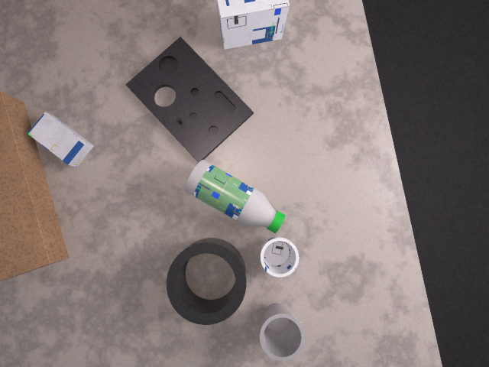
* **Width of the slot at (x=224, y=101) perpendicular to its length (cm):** 1.4 centimeters
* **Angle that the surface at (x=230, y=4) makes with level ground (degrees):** 0°
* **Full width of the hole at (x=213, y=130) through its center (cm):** 1.5 centimeters
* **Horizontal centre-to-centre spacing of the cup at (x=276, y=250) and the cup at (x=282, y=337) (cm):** 9.4 centimeters
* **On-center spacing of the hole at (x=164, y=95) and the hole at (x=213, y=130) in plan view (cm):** 9.4 centimeters
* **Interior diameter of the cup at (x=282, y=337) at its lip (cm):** 4.7 centimeters
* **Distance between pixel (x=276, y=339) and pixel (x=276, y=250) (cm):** 11.8 centimeters
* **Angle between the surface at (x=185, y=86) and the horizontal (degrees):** 0°
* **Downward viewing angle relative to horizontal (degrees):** 85°
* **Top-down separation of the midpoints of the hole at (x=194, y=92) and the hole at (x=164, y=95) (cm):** 4.7 centimeters
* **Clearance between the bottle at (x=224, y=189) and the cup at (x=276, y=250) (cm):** 0.5 centimeters
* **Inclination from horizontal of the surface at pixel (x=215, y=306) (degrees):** 90°
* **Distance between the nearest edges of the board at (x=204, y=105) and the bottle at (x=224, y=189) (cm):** 0.8 centimeters
